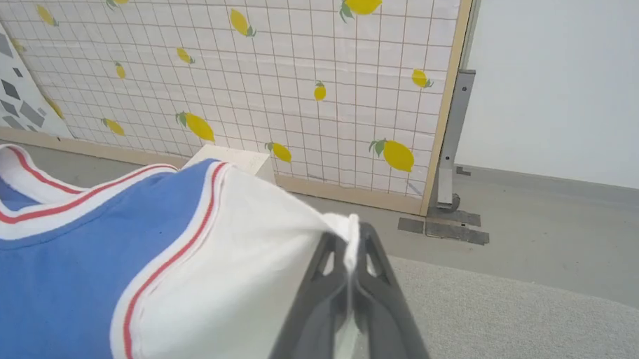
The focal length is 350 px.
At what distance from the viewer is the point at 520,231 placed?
0.90m

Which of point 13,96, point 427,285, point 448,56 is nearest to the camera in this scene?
point 427,285

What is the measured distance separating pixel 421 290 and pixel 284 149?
2.156 ft

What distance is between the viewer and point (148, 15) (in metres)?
0.85

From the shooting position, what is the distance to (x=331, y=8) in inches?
28.00

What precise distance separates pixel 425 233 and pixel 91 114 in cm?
111.4

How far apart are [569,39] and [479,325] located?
72.6cm

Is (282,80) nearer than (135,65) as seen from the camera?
Yes

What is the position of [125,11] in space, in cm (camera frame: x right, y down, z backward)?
(-46.8, -40.7, -87.1)

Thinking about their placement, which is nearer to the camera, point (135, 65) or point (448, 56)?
point (448, 56)

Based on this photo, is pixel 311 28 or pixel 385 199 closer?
pixel 311 28

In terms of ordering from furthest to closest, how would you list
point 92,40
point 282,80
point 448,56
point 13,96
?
point 13,96
point 92,40
point 282,80
point 448,56

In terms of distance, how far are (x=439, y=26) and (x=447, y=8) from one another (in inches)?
1.35

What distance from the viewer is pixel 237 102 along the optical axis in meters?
0.94

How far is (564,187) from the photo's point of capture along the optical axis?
0.98m

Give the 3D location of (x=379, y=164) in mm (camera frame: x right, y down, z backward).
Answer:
(163, -38, -918)

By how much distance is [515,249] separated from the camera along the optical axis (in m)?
0.86

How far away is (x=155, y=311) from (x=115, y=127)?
1.23 meters

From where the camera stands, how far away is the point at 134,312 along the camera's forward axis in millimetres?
120

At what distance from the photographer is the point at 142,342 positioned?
0.382 ft

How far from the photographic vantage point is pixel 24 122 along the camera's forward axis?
130.7 centimetres

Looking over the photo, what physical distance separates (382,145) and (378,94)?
0.14 m

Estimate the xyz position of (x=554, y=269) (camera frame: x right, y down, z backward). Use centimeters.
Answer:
(58.0, 22.1, -80.3)
